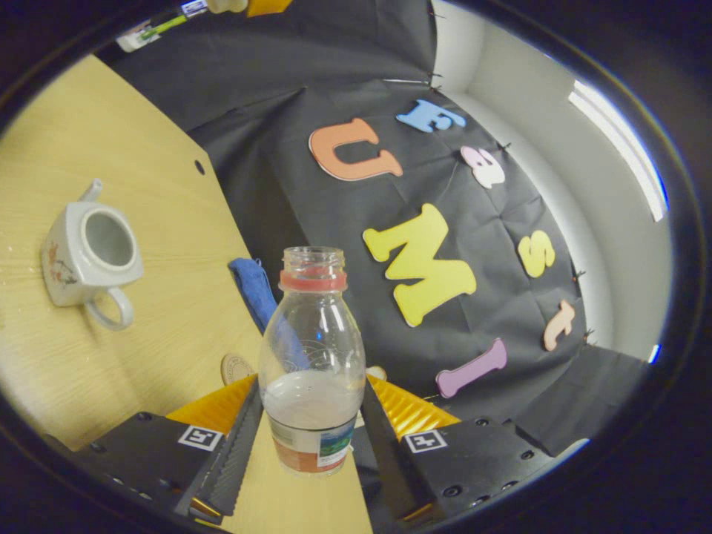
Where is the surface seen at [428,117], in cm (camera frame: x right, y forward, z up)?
(39.9, 91.8, 83.3)

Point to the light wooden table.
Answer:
(62, 371)

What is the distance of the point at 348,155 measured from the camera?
2.578 ft

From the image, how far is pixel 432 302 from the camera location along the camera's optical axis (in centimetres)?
73.9

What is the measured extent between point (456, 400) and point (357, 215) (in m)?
0.82

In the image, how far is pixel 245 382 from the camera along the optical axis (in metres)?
0.11

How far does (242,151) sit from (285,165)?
19.8cm

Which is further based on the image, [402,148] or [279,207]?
[402,148]

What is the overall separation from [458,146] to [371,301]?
0.90m

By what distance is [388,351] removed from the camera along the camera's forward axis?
2.277 feet

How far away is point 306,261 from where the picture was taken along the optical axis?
110mm

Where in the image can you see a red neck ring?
(314, 281)

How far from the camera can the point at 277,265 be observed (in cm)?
67.1

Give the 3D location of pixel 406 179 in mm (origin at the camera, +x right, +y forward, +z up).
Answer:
(195, 814, 363)

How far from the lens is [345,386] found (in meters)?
0.11

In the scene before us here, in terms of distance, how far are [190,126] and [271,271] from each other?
0.85 meters

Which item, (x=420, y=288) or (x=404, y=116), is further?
(x=404, y=116)

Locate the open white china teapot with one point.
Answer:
[88,256]

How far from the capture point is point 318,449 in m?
0.10

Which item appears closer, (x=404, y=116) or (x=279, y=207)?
(x=279, y=207)
